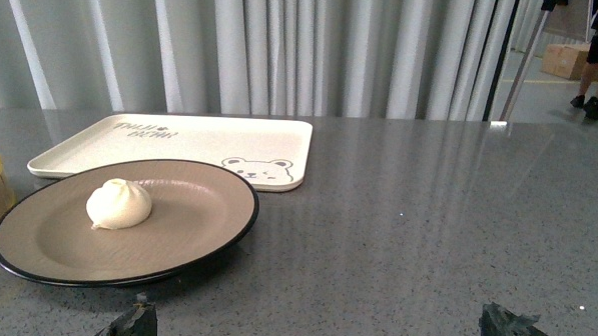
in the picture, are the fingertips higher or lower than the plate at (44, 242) Lower.
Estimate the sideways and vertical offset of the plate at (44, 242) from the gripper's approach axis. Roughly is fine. 21 centimeters to the left / 11 centimeters down.
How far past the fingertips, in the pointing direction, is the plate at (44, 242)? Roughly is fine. 21 centimeters.
